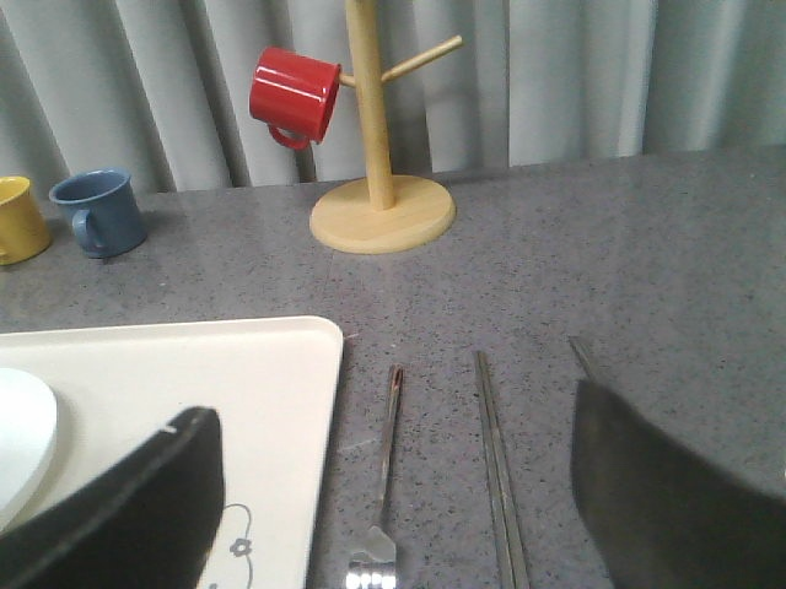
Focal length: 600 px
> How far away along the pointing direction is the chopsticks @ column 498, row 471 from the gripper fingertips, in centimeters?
~19.5 centimeters
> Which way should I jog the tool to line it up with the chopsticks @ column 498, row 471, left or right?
right
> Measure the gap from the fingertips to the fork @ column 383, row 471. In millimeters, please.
~258 millimeters
